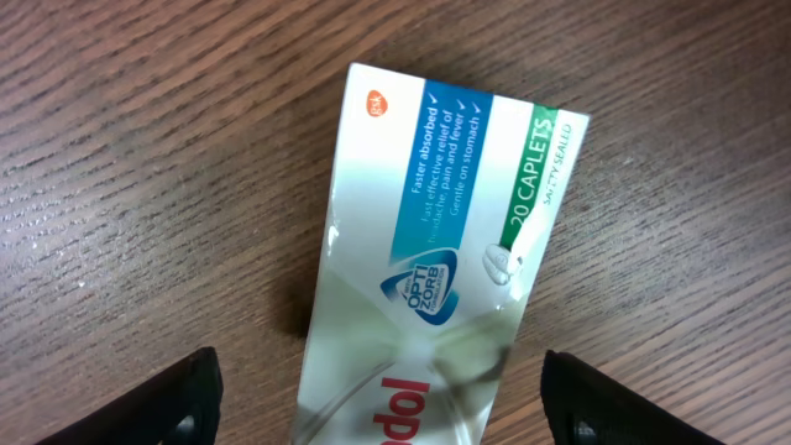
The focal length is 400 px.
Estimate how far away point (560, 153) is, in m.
0.083
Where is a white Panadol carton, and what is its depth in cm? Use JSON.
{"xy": [457, 155], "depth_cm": 8.1}
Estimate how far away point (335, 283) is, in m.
0.089
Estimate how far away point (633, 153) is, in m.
0.113
